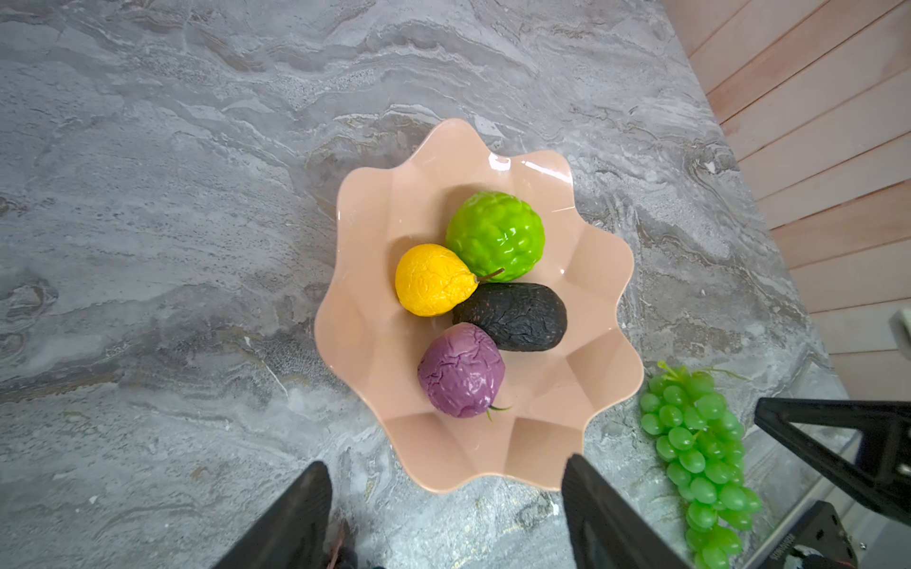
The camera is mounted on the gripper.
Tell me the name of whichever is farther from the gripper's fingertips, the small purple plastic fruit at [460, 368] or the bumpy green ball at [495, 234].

The bumpy green ball.

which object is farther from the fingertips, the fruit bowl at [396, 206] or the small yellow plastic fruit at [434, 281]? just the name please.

The fruit bowl.

